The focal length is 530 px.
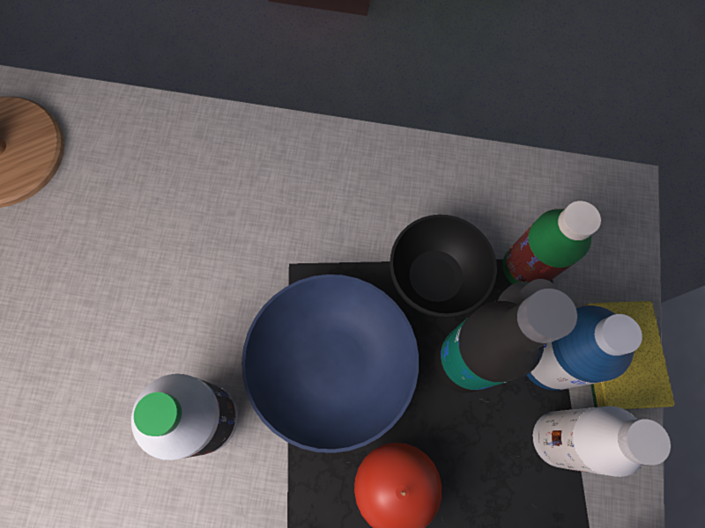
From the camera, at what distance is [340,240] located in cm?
56.9

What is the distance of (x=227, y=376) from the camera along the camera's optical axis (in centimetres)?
52.4

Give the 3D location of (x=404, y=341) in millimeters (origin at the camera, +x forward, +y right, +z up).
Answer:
(509, 50, -74)

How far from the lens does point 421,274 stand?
0.556 metres

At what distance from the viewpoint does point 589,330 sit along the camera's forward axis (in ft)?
1.389

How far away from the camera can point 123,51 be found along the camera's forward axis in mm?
1447

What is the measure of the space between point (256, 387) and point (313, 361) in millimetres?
62

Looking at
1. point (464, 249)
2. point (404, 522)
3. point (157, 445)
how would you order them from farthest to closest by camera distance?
point (464, 249)
point (404, 522)
point (157, 445)

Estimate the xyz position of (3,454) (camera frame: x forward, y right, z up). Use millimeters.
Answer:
(497, -326, -178)

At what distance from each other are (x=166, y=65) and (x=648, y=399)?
138.8cm

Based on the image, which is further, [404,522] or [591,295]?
[591,295]

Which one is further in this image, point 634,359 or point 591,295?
point 591,295

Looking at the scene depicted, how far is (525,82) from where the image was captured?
1.451m

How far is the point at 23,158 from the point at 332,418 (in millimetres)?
430

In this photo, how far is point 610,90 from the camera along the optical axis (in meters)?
1.451

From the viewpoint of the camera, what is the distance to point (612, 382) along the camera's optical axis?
50.6cm

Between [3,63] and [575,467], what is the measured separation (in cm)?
164.9

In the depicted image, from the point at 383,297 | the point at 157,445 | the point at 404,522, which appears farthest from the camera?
the point at 383,297

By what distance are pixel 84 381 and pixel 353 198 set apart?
32.9 centimetres

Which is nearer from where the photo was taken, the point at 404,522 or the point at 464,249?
the point at 404,522

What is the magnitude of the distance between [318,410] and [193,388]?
0.461 feet

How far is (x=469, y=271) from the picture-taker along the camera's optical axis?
1.809 feet

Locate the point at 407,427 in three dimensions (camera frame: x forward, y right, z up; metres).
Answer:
(0.513, 0.053, -0.157)
